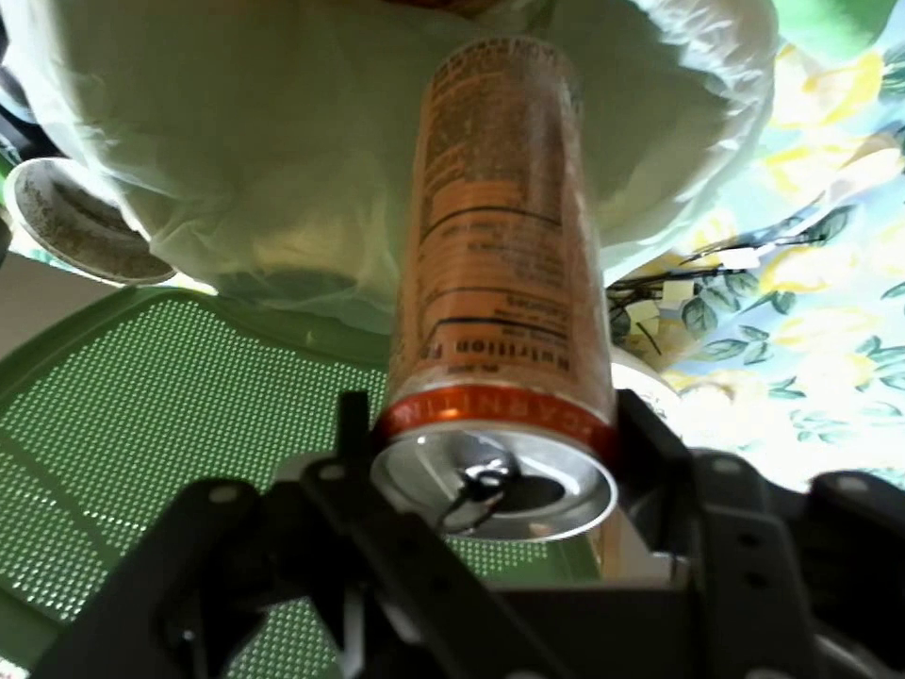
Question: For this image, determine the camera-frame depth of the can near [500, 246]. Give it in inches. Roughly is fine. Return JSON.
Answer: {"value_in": 6}

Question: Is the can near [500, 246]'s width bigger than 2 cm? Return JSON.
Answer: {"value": true}

